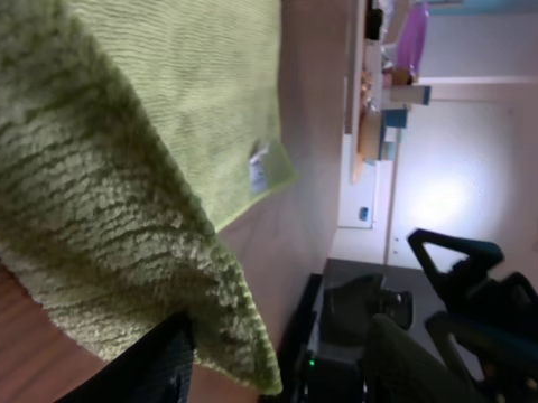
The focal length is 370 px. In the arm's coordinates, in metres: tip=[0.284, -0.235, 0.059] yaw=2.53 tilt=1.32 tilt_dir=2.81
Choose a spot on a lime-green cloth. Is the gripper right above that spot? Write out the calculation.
Lime-green cloth: at (96, 119)
Spot straight below the gripper: (232, 324)
Offset right in the picture ~ -0.017 m
Offset up in the picture ~ 0.053 m
Picture right, in the arm's axes = (cos(yaw), sin(yaw)) = (cos(2.53), sin(2.53)) = (-0.819, 0.574)
Picture up, in the arm's axes = (-sin(yaw), cos(yaw)) = (-0.574, -0.819)
Move = offset right * picture right + offset up * picture up = -0.017 * (-0.819, 0.574) + 0.053 * (-0.574, -0.819) = (-0.016, -0.053) m
Target = tip + move = (0.284, -0.235) + (-0.016, -0.053) = (0.268, -0.288) m
Length of the move = sqrt((-0.016)**2 + (-0.053)**2) = 0.055 m
Lined up (within 0.02 m)? 0.055 >= 0.02, so no
